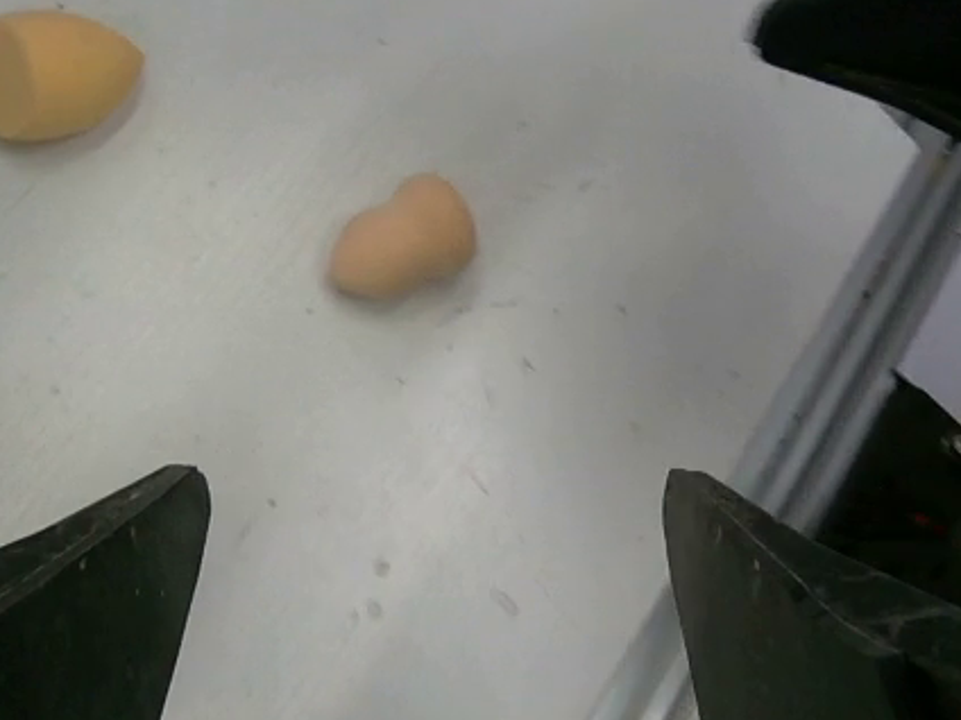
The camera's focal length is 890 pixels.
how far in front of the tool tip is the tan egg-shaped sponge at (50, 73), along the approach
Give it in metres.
The tan egg-shaped sponge at (50, 73) is 0.173 m ahead.
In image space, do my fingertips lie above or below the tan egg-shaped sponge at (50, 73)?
The fingertips appear below the tan egg-shaped sponge at (50, 73) in the picture.
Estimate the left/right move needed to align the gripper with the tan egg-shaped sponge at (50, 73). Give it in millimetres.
127 mm left, more or less.
